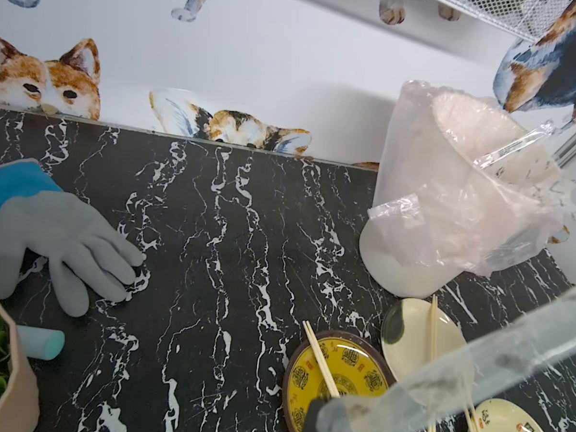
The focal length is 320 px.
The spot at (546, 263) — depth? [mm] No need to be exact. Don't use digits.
Six hundred sixty millimetres.
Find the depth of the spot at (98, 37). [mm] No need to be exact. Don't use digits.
Five hundred four millimetres.
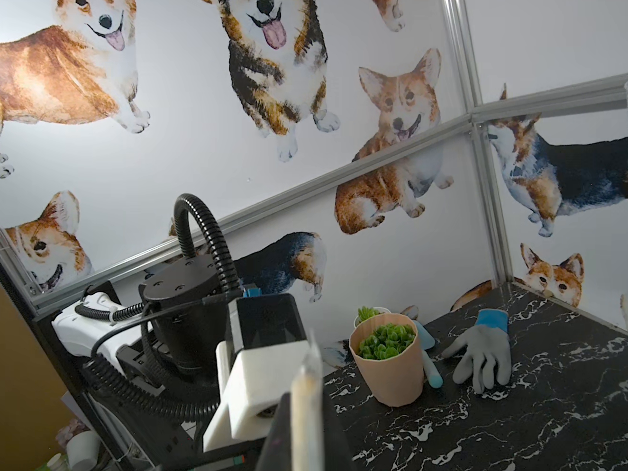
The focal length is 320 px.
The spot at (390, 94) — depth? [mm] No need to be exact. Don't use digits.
Seven hundred seventeen millimetres.
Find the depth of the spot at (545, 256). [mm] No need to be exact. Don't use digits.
Seven hundred fifty millimetres.
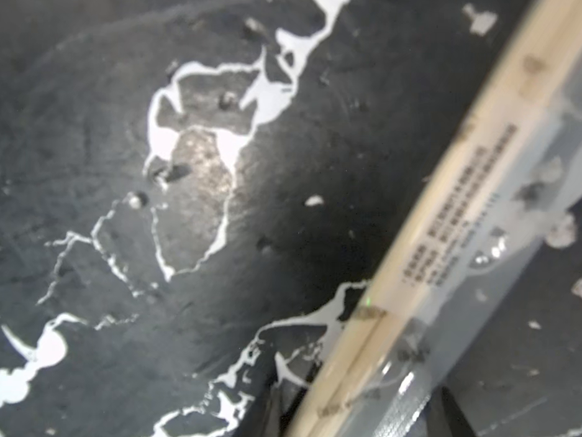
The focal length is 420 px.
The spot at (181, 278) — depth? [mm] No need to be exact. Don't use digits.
Eighty-seven millimetres.
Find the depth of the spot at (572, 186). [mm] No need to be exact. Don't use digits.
Sixty-eight millimetres.
